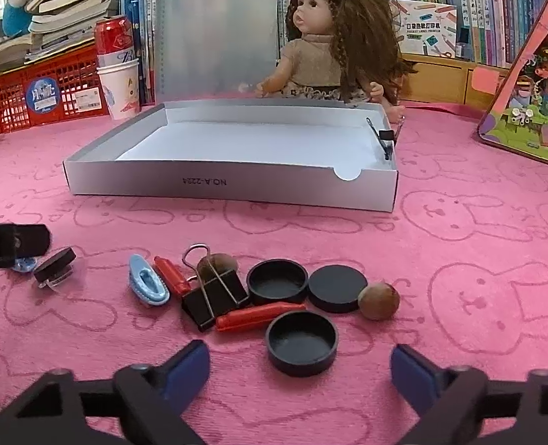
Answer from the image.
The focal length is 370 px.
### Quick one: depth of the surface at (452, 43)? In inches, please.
21.1 in

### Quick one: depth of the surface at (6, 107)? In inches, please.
26.9 in

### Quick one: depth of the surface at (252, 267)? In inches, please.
8.4 in

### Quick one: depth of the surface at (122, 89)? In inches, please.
22.9 in

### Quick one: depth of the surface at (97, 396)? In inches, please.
3.1 in

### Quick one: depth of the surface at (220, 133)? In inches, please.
18.0 in

